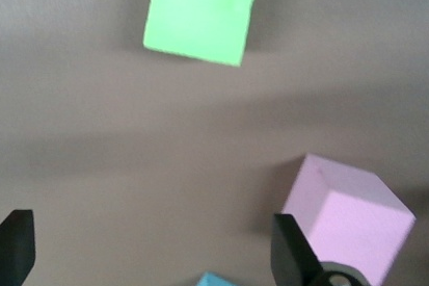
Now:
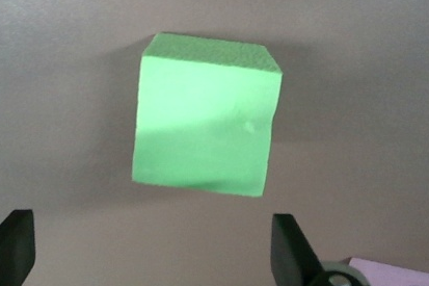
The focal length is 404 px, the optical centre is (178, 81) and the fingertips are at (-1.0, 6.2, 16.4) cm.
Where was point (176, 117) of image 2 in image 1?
out of view
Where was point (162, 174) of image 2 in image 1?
[167, 41]
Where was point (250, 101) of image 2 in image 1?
out of view
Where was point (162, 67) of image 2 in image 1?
out of view
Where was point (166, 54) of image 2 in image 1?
out of view
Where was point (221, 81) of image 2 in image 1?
out of view
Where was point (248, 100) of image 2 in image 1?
out of view
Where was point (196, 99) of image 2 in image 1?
out of view
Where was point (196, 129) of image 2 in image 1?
[195, 9]
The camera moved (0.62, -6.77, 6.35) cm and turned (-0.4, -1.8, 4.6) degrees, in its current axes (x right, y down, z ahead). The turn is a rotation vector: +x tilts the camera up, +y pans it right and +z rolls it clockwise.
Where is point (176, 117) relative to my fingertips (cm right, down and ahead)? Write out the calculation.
In image 1: out of view, so can't triangulate
Depth ≈ 17.6 cm
Right of the camera = (x − centre x) × depth ÷ focal length = (176 − 178) × 17.6 ÷ 404 = -0.1 cm
Down from the camera = (y − centre y) × depth ÷ focal length = (117 − 81) × 17.6 ÷ 404 = 1.6 cm
Offset = (right, down, depth) − fingertips = (-0.1, 1.6, 17.6) − (-1.0, 6.2, 16.4) = (0.9, -4.6, 1.2) cm
Between the fingers? no
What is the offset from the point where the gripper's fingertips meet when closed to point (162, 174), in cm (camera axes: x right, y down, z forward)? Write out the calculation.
In image 1: (167, 41)
Lens distortion: small
With the camera's turn undone = (167, 41) rotated by (0.4, 1.8, -4.6) degrees = (176, 39)
Disparity in y = 39 − 174 = -135 px
Pixels from centre = 39 − 81 = -42 px
Depth = (focal length × move down − pixels from centre × move ahead) ÷ disparity = (404 × (-6.77) − (-42) × 6.35) ÷ (-135) = (-2735.08 − (-266.7)) ÷ (-135) = -2468.38 ÷ (-135) = 18.3 cm
Right of the camera = (x − centre x) × depth ÷ focal length = (162 − 178) × 18.3 ÷ 404 = -0.7 cm
Down from the camera = (y − centre y) × depth ÷ focal length = (174 − 81) × 18.3 ÷ 404 = 4.2 cm
Offset = (right, down, depth) − fingertips = (-0.7, 4.2, 18.3) − (-1.0, 6.2, 16.4) = (0.3, -2.0, 1.9) cm
Between the fingers? no
